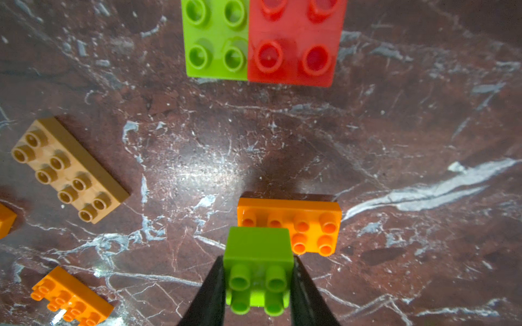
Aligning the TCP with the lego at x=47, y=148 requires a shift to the left.
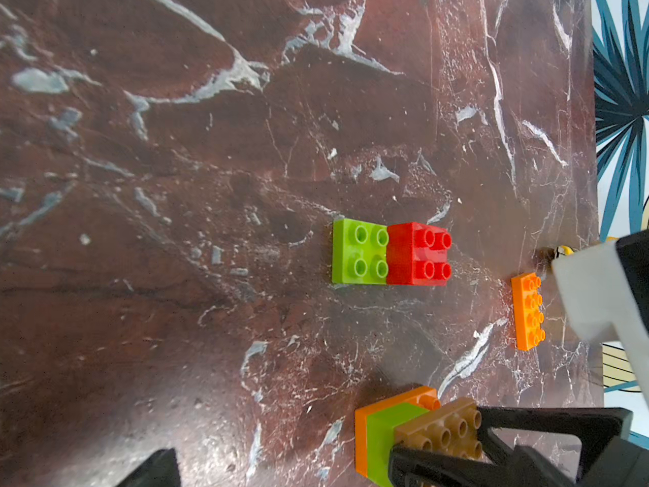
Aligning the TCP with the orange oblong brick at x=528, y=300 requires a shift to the right.
